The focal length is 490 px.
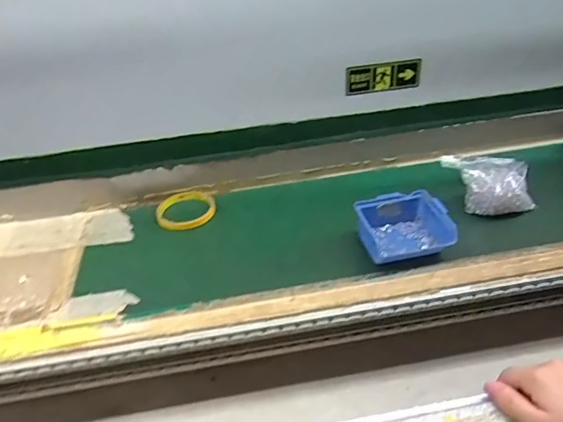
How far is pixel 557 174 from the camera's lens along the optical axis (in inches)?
26.64

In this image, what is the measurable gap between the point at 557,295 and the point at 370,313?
0.231m

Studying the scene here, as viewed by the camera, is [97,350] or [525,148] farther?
[525,148]

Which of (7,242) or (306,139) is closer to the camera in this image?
(7,242)

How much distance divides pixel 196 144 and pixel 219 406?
145.7 centimetres

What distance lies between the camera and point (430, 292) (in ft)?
1.827

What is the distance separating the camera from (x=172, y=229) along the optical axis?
0.682 m

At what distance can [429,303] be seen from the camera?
1.826 feet

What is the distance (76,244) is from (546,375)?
1.890 ft

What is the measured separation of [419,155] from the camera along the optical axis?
0.743 metres

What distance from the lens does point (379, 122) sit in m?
1.950

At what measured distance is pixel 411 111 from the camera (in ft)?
6.197

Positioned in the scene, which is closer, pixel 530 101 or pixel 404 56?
pixel 530 101

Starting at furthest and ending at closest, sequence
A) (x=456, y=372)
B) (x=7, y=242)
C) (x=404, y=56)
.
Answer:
1. (x=404, y=56)
2. (x=7, y=242)
3. (x=456, y=372)

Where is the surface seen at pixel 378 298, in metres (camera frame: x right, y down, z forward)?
(0.111, 0.099, 0.556)

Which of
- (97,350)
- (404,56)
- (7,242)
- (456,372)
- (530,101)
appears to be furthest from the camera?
(404,56)

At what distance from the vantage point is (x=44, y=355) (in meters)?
0.526

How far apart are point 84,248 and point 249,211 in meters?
0.229

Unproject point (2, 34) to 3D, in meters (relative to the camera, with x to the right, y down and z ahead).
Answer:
(-0.923, -0.585, 1.617)

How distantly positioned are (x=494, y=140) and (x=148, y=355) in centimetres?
58.8

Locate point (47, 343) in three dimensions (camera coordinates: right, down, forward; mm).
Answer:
(-256, 145, 534)

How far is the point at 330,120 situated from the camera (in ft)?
6.157

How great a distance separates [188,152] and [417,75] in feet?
2.991
